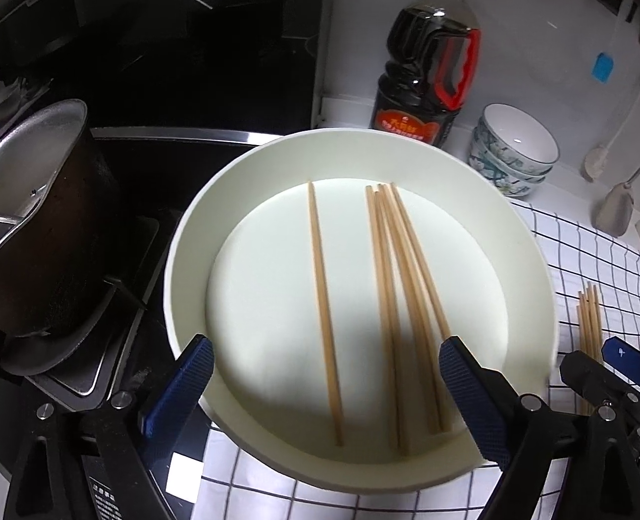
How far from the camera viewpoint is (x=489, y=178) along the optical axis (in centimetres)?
33.2

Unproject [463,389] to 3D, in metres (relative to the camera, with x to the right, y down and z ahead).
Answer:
(0.048, 0.044, 0.088)

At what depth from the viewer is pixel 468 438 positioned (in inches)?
6.56

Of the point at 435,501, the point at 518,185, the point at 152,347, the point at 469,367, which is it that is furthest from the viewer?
the point at 518,185

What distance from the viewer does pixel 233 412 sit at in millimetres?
166

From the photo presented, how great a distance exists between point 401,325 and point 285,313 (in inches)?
3.58

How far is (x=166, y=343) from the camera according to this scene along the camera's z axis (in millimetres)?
228

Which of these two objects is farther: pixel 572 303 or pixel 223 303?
pixel 572 303

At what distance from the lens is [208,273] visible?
23.6cm

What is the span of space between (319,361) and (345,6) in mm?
393

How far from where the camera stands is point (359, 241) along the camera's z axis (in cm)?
27.0

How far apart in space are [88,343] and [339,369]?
0.728 feet

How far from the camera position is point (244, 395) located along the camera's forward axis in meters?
0.192

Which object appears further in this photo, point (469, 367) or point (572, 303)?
point (572, 303)

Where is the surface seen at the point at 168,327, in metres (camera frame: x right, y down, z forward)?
(-0.086, 0.039, 0.155)

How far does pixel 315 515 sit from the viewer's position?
0.163 meters

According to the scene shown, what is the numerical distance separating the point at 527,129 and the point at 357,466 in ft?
1.415
